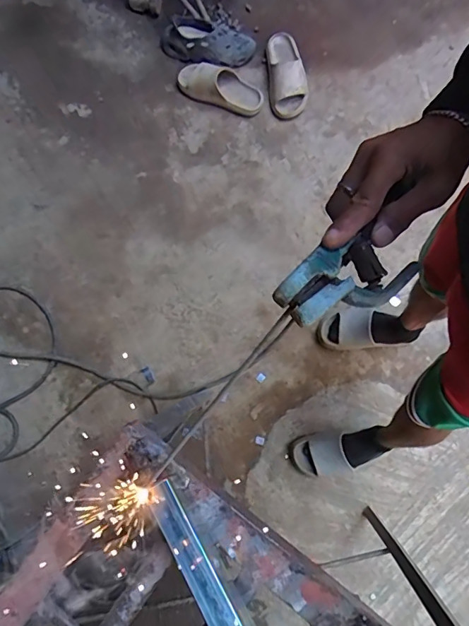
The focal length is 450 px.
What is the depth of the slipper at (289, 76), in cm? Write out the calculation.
Edge pixels: (283, 32), (290, 119)
Real span across the view ≈ 30.0 cm
Span in the image = √((290 − 283)² + (119 − 32)²) = 87 px
Distance from the camera = focal length × real span / span in the image = 450 × 30.0 / 87 = 155.2 cm
